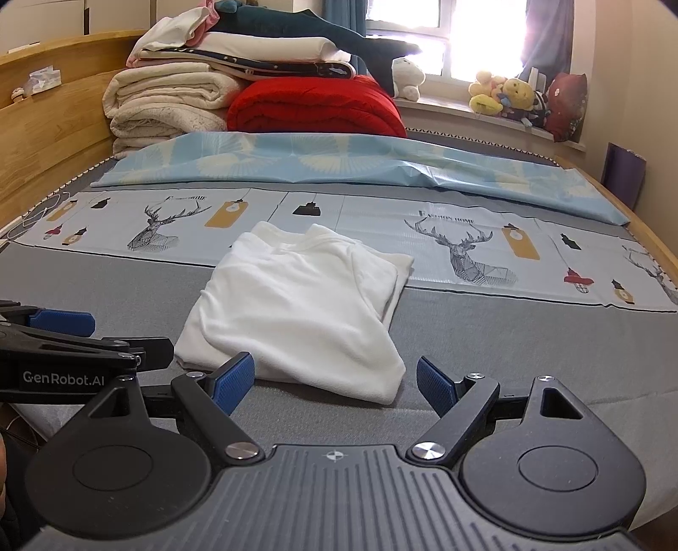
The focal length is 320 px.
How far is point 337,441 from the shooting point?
10.65 inches

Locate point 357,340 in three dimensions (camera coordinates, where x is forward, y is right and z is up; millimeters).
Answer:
(323, 22, -58)

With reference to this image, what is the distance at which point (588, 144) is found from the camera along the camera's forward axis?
1.066m

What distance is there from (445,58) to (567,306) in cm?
205.5

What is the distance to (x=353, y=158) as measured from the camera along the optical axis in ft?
2.746

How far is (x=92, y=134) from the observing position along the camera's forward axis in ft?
2.888

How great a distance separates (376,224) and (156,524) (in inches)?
23.91

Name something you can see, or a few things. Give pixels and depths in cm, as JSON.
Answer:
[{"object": "folded light blue sheet", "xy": [339, 165], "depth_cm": 80.7}, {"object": "red quilt", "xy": [314, 108], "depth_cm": 84.4}]

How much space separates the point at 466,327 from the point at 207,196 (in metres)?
0.633

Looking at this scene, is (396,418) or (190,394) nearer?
(190,394)

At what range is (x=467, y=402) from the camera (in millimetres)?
77

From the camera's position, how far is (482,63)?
63.97 inches

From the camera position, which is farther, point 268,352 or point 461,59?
point 461,59

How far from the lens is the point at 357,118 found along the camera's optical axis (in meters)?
0.853

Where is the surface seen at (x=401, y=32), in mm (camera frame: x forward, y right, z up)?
(1628, 443, 1717)

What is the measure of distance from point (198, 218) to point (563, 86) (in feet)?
5.445

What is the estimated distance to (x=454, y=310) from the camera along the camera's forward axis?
1.384 feet

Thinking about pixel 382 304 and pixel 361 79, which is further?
pixel 361 79
